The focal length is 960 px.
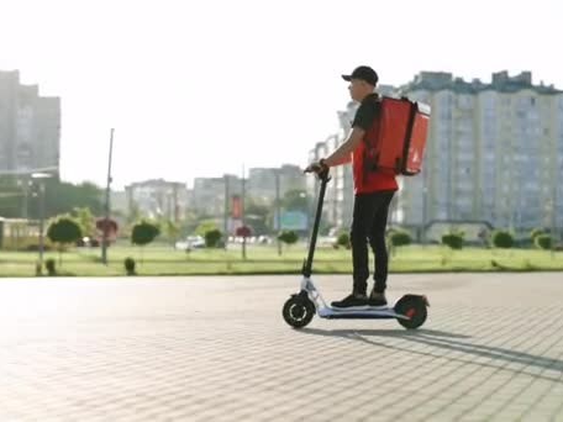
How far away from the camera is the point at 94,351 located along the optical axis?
297 inches

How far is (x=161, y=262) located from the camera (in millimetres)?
45270

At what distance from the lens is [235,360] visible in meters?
6.87

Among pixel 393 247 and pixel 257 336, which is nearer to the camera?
pixel 257 336

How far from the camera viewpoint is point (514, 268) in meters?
36.0

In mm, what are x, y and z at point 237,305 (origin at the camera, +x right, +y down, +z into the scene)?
(-618, 1333, 13480)

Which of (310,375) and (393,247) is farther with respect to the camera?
(393,247)

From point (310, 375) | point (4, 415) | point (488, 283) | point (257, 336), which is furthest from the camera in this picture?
point (488, 283)

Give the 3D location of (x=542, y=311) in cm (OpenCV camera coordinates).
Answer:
(334, 129, 1224)

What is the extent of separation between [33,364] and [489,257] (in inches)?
2172

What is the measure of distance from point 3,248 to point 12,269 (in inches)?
1749

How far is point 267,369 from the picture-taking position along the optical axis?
6.40 m

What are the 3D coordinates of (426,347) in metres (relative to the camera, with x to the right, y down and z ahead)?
(1.18, 1.11, 7.78)

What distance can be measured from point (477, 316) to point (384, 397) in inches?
246

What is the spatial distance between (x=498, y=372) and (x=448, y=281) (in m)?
17.0

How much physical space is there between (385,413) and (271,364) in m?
1.93

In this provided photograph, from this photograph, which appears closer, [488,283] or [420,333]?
[420,333]

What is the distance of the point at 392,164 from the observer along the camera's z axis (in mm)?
9118

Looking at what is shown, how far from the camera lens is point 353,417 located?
4.70m

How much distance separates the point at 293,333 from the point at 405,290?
978 cm

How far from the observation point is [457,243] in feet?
221

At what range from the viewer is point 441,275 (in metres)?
28.4

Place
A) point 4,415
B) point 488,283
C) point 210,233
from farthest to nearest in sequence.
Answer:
point 210,233 > point 488,283 > point 4,415
